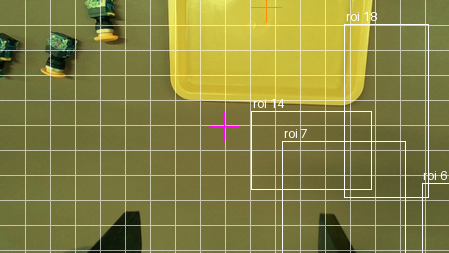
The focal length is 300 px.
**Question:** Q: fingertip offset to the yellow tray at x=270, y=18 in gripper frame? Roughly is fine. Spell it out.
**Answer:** right five centimetres / up seventeen centimetres / forward thirty-eight centimetres

